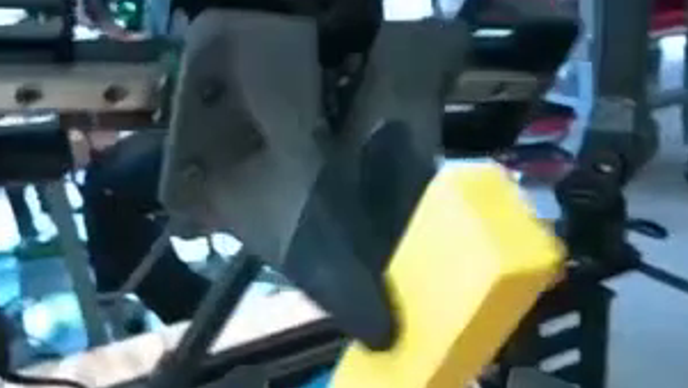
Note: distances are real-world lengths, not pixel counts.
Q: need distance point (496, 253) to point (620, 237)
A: 0.658 m
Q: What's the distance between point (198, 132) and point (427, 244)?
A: 0.072 m
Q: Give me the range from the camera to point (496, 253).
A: 0.124 m
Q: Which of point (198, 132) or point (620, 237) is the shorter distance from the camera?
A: Point (198, 132)
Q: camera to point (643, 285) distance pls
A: 2.299 m
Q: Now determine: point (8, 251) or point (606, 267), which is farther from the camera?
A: Point (8, 251)
